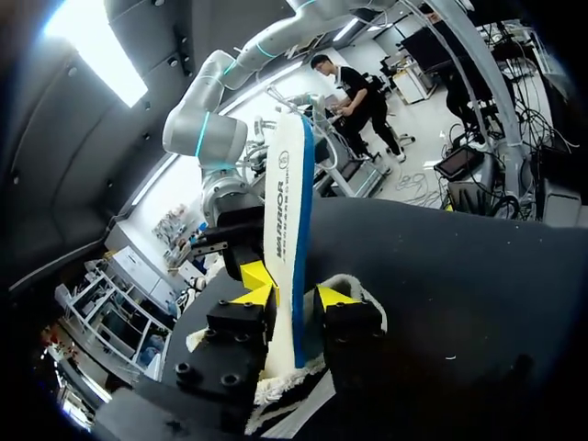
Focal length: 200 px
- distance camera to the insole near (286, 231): 4.4 inches
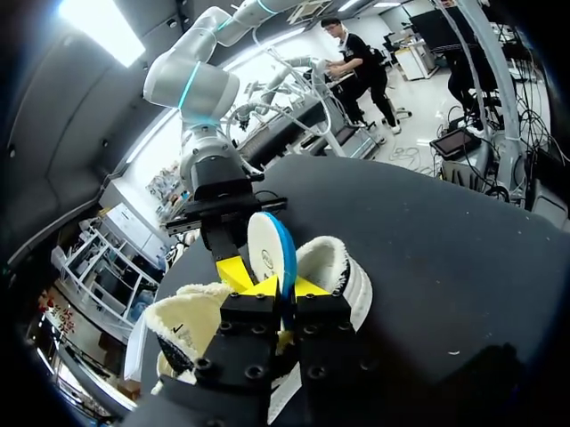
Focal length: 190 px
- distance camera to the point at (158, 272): 117.2 inches
